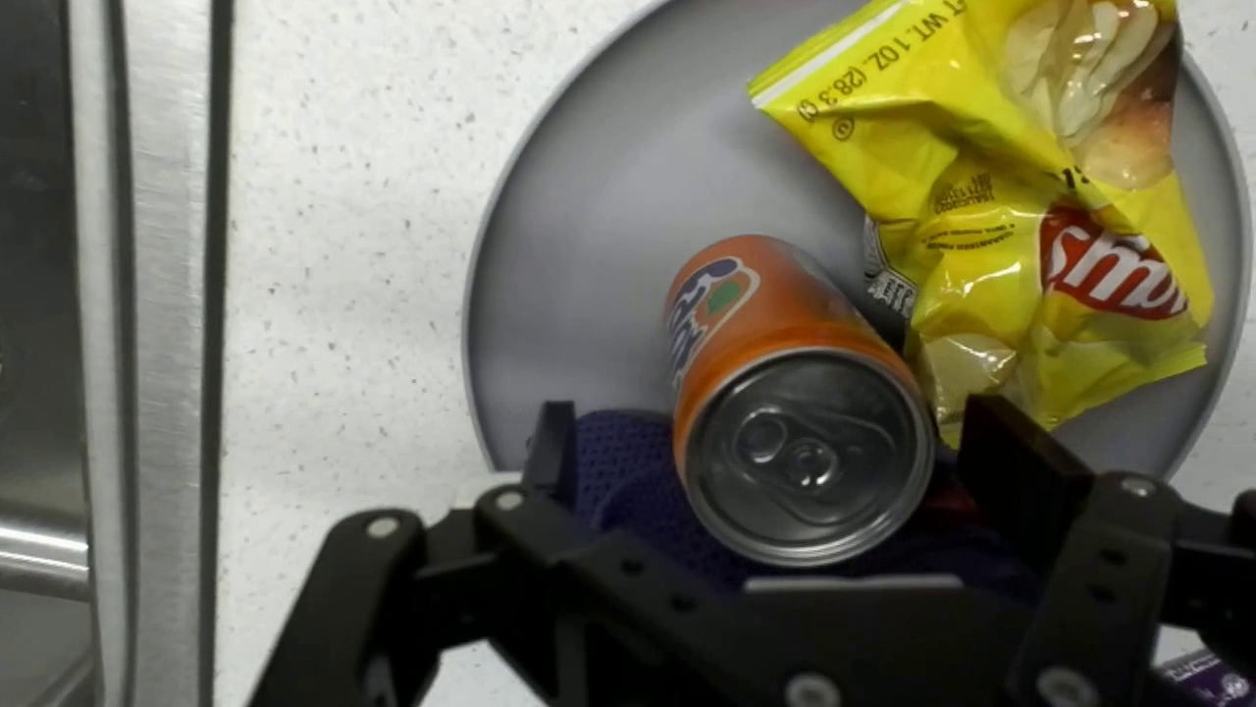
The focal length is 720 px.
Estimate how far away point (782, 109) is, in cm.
18.2
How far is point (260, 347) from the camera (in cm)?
25.7
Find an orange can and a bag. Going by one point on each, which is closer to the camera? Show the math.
Orange can: at (796, 397), depth ≈ 15.2 cm
Bag: at (1011, 222), depth ≈ 21.0 cm
Compare the depths: 15.2 < 21.0
Answer: orange can
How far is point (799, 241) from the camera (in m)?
0.244
